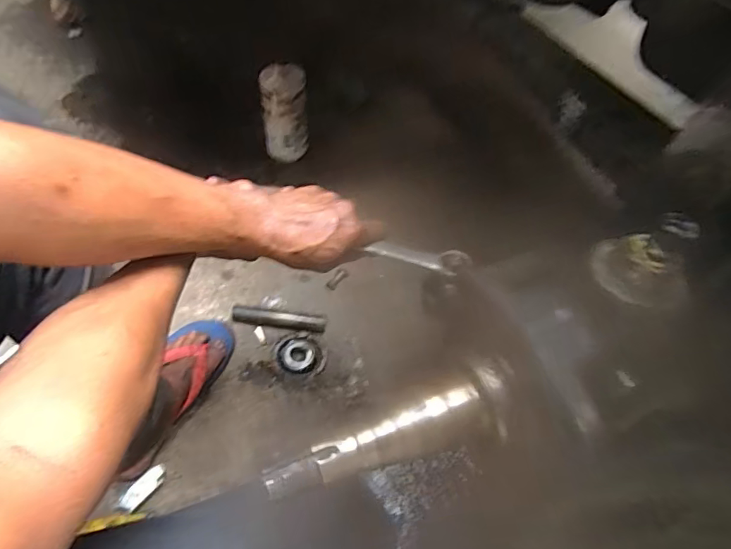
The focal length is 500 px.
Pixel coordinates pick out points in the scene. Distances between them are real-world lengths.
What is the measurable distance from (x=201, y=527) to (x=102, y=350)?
0.571 feet

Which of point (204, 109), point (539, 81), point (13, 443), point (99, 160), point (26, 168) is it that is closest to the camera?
point (13, 443)

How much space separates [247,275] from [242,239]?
0.49 metres

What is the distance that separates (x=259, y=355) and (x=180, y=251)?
0.44 meters

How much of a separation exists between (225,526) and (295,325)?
45.8cm

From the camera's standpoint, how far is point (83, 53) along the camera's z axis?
1263 mm

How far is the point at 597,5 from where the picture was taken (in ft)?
2.57

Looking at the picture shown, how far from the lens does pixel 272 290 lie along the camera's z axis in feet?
2.87

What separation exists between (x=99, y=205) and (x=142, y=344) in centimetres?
9.3

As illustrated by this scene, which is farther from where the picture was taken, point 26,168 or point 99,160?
point 99,160

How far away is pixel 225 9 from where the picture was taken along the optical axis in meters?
1.46

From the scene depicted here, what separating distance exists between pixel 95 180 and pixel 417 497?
1.958ft

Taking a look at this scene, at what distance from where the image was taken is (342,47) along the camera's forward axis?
58.49 inches

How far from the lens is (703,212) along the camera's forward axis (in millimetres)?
456

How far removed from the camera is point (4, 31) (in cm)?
124.2

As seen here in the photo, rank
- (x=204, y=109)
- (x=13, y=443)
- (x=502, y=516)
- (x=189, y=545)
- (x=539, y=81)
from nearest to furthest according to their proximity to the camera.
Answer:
(x=13, y=443), (x=189, y=545), (x=539, y=81), (x=502, y=516), (x=204, y=109)

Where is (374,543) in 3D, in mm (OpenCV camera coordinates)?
(7, 215, 404)

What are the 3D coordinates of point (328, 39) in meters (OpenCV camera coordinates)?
(-0.112, -0.685, 1.476)

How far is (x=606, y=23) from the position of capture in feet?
2.66

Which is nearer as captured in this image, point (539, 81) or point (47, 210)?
point (47, 210)

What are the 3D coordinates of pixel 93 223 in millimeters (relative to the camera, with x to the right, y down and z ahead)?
(-170, -32, 306)

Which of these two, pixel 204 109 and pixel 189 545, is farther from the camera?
pixel 204 109

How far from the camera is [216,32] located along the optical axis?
59.71 inches
